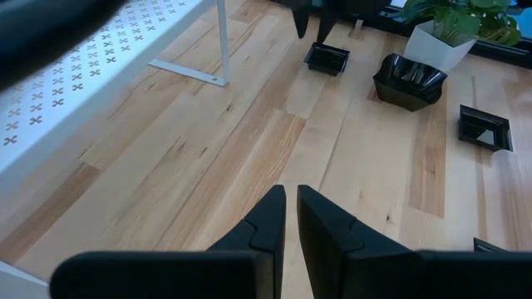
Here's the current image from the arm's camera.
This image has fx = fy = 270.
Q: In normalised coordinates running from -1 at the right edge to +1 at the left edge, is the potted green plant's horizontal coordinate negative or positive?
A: negative
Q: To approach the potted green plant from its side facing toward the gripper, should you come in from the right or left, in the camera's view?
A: left
